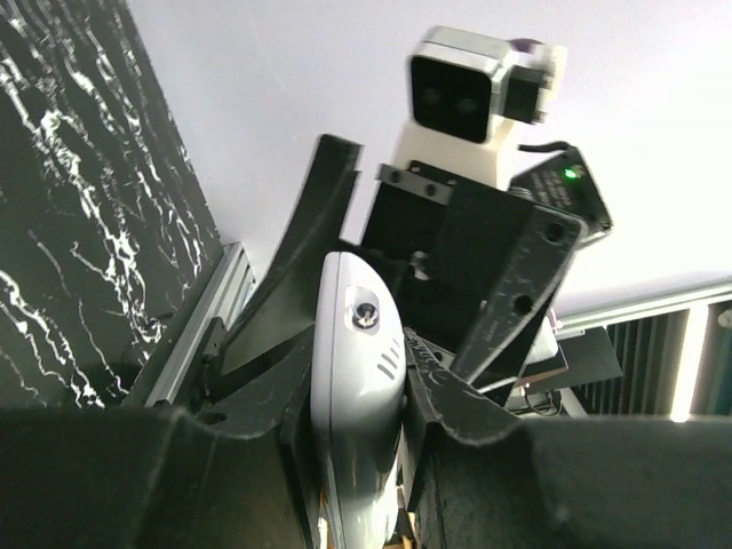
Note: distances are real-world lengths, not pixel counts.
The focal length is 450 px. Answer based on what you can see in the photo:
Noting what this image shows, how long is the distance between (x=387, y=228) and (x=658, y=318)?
11.618 ft

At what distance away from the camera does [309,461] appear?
0.075 meters

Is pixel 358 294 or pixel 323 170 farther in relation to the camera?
pixel 323 170

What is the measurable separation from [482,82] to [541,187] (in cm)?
9.1

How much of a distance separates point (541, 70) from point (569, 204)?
0.088m

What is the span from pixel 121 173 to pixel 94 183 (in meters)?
0.054

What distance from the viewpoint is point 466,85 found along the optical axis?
190 millimetres

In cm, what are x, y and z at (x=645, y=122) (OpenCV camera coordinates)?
(43.8, -24.6, 69.5)

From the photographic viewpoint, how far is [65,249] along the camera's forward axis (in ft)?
1.090

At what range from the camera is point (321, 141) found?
0.220 meters

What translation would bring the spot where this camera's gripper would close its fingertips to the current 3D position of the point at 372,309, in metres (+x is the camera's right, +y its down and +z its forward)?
(0.003, -0.013, -0.055)

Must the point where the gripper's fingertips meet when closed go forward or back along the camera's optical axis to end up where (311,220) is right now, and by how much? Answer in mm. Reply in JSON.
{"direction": "forward", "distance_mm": 61}

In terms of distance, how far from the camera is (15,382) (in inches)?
10.41

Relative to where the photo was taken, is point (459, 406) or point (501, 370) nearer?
point (459, 406)

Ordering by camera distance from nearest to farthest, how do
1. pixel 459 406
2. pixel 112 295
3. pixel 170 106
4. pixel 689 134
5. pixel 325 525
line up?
1. pixel 459 406
2. pixel 325 525
3. pixel 112 295
4. pixel 170 106
5. pixel 689 134

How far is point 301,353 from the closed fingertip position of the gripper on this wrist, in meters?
0.041

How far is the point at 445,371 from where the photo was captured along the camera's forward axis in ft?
0.331

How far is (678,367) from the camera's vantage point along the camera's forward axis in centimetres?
287.2

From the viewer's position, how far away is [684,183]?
2.461 ft

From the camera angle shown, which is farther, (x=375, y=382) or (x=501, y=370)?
(x=501, y=370)

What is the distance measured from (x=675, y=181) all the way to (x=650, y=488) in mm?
892

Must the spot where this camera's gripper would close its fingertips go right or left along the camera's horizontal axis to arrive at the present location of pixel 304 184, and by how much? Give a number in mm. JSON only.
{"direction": "left", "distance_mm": 29}

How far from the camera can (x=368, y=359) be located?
87mm

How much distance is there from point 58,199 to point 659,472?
404mm

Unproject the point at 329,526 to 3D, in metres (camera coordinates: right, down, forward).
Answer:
(-0.009, 0.056, 0.100)

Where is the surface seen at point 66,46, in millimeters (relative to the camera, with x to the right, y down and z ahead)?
(-264, -204, 388)

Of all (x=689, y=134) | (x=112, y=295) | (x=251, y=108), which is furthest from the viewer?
(x=689, y=134)
